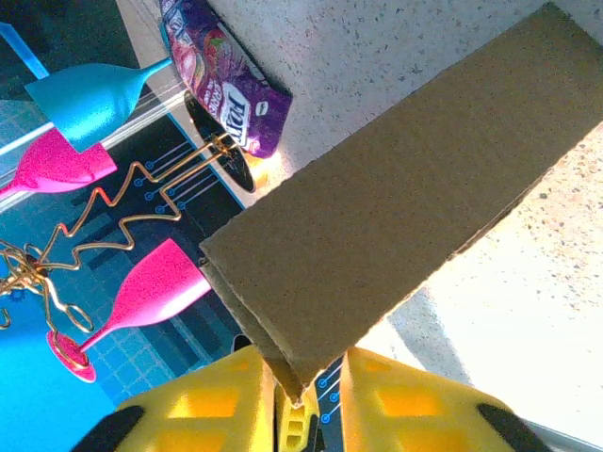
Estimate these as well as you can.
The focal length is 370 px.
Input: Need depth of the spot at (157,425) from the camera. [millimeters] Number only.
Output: 58
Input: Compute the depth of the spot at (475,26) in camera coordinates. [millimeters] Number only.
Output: 146
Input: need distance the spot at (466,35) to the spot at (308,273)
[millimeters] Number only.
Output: 130
